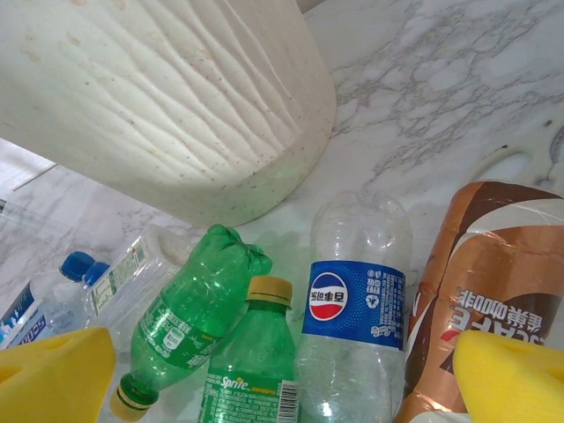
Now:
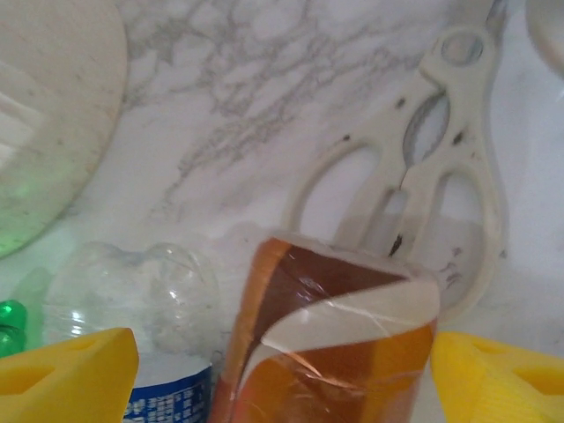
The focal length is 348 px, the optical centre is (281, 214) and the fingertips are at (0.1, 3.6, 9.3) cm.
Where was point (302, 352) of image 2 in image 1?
[495, 231]
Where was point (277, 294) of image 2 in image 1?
[477, 205]
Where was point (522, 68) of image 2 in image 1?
out of view
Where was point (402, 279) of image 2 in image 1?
[559, 197]
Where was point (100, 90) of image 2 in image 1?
[324, 120]
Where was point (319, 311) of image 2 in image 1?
[507, 209]
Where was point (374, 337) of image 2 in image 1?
[540, 224]
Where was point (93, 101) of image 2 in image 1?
[321, 126]
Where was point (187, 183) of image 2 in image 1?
[379, 179]
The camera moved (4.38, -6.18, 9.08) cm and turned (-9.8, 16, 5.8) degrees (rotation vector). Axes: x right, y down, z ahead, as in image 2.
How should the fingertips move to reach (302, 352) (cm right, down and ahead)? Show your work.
Match in image 1: (495, 231)
Lens distortion: small
Corrected for the turn = (495, 231) rotated by (9.8, -16, -5.8) degrees = (377, 158)
Shift in y = 158 - 352 = -194 px
Pixels from centre = 158 - 214 = -56 px
Depth = (focal length * move down - pixels from centre * move ahead) / shift = (348 * (-6.18) - (-56) * 9.08) / (-194) = (-2150.64 - (-508.48)) / (-194) = -1642.16 / (-194) = 8.5 cm
Right of the camera = (x - centre x) * depth / focal length = (302 - 281) * 8.5 / 348 = 0.5 cm
Down from the camera = (y - centre y) * depth / focal length = (352 - 214) * 8.5 / 348 = 3.4 cm
From the fingertips = (right, down, depth) - fingertips = (0.5, 3.4, 8.5) - (0.1, 3.6, 9.3) = (0.4, -0.2, -0.8) cm
Between the fingers? yes
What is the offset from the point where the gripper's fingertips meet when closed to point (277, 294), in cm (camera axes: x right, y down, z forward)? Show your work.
Match in image 1: (477, 205)
Lens distortion: small
Corrected for the turn = (477, 205) rotated by (9.8, -16, -5.8) degrees = (362, 135)
Shift in y = 135 - 294 = -159 px
Pixels from centre = 135 - 214 = -79 px
Depth = (focal length * move down - pixels from centre * move ahead) / shift = (348 * (-6.18) - (-79) * 9.08) / (-159) = (-2150.64 - (-717.32)) / (-159) = -1433.32 / (-159) = 9.0 cm
Right of the camera = (x - centre x) * depth / focal length = (277 - 281) * 9.0 / 348 = -0.1 cm
Down from the camera = (y - centre y) * depth / focal length = (294 - 214) * 9.0 / 348 = 2.1 cm
From the fingertips = (right, down, depth) - fingertips = (-0.1, 2.1, 9.0) - (0.1, 3.6, 9.3) = (-0.2, -1.5, -0.3) cm
Between the fingers? maybe
